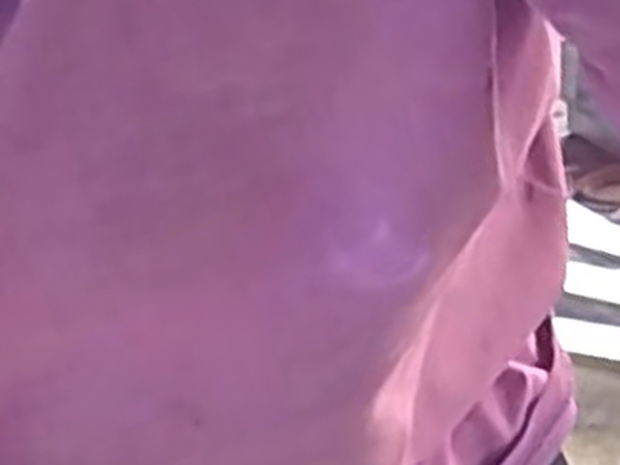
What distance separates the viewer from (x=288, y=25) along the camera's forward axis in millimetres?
233

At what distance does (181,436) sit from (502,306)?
149mm

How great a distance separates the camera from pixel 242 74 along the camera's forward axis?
24.0 centimetres

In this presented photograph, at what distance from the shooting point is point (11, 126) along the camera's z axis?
0.766 feet

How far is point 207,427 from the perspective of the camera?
0.333 meters

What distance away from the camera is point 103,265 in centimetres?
27.9

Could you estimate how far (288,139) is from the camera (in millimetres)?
256

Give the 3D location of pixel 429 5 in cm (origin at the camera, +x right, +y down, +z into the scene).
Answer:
(2.2, -4.3, 22.8)

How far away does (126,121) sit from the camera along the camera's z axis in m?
0.240

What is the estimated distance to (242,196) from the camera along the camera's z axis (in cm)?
26.6

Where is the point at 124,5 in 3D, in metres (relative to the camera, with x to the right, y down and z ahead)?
(-0.032, -0.040, 0.220)

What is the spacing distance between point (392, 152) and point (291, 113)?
0.022 meters

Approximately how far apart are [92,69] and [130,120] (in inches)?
0.62

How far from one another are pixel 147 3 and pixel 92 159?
0.039 m

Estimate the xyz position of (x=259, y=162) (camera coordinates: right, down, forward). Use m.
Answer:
(-0.010, -0.015, 0.259)

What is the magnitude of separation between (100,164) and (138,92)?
20 mm

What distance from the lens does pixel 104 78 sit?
0.753 feet
